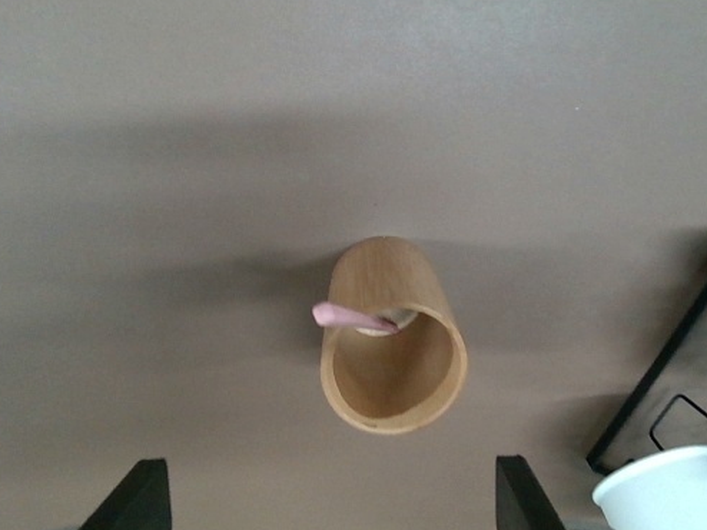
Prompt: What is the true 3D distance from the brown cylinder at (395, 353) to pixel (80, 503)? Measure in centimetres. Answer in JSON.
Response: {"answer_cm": 32.2}

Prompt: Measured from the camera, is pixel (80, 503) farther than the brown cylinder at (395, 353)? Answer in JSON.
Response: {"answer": true}

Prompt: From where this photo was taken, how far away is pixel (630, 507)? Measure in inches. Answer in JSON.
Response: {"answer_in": 13.8}

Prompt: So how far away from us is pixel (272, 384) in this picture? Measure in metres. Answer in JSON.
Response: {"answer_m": 0.445}

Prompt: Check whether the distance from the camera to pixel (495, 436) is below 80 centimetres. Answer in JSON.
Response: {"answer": true}

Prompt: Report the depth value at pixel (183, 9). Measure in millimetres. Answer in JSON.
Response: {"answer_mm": 351}

